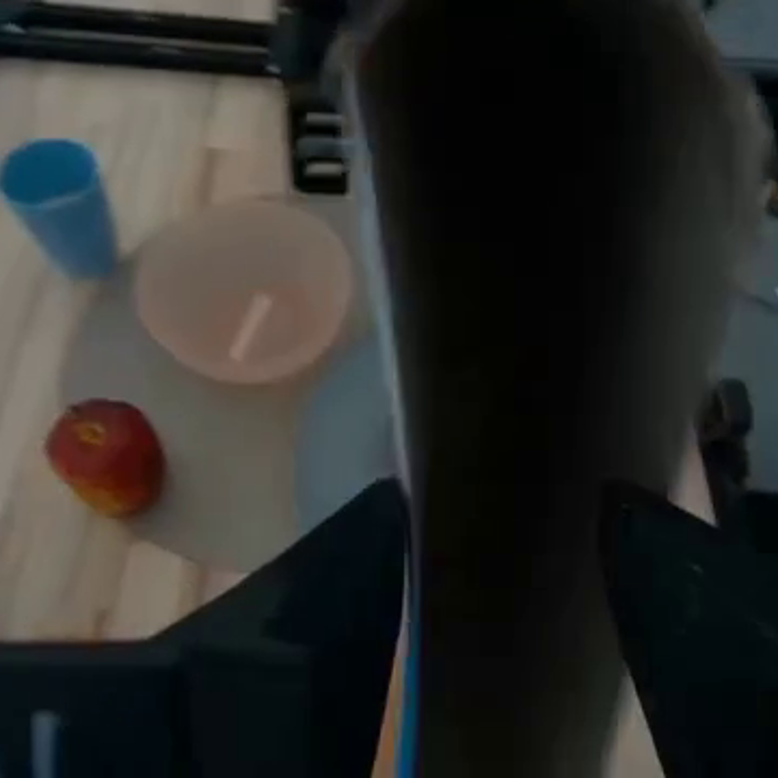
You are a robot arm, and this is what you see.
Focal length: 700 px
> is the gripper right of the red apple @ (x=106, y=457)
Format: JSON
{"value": true}
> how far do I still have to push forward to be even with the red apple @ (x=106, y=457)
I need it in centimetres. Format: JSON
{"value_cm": 33.6}
